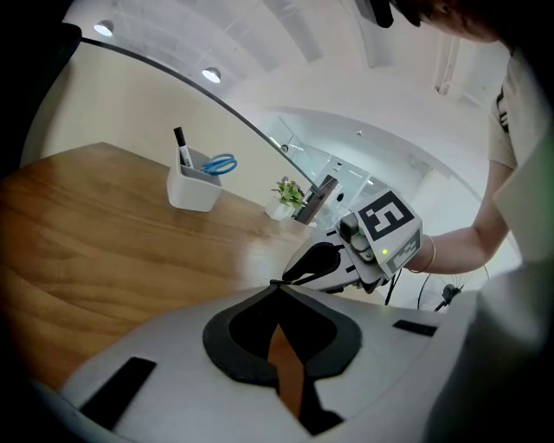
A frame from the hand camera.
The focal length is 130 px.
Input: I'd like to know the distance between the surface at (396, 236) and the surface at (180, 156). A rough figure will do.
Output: Approx. 38cm
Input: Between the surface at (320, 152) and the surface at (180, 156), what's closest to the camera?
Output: The surface at (180, 156)
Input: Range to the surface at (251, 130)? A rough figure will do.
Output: Approx. 49cm
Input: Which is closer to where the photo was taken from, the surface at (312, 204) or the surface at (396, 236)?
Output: The surface at (396, 236)
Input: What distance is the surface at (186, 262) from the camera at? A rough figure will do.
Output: Approx. 13cm
